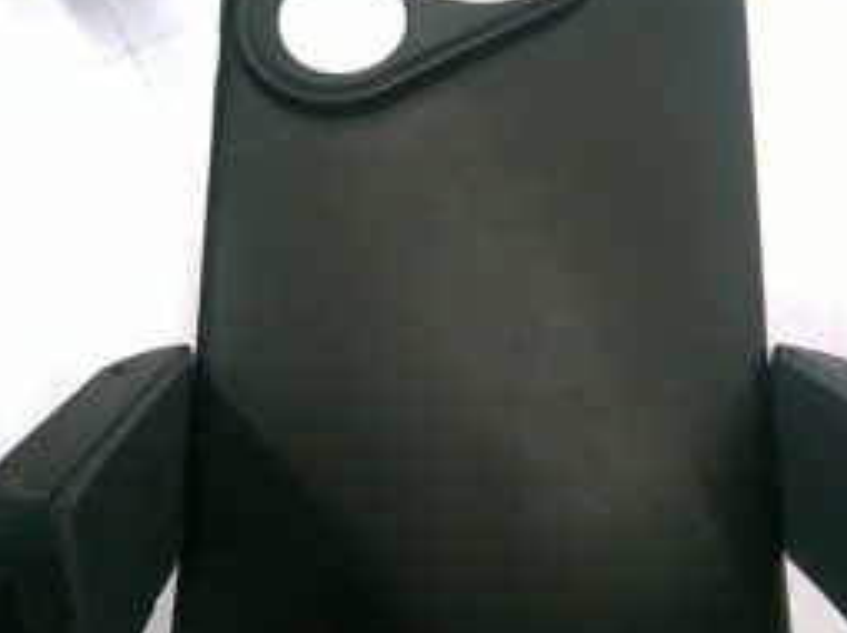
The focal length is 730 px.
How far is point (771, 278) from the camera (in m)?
0.178
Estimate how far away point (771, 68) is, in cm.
20.1
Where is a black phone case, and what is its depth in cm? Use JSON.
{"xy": [481, 571], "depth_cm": 8.0}
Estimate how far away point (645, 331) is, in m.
0.085
